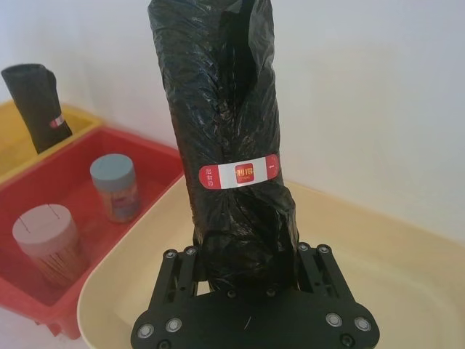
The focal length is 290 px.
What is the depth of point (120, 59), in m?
0.38
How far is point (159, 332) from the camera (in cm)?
10.0
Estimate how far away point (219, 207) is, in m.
0.12
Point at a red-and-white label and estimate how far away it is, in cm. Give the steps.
Pixel: (235, 174)
Opposite edges: (200, 179), (279, 166)
Size in the image = √((279 − 200)² + (179 − 166)²) = 80 px
Real size ≈ 3.3 cm
Depth = focal length × real size ÷ size in the image = 290 × 3.3 ÷ 80 = 12.0 cm
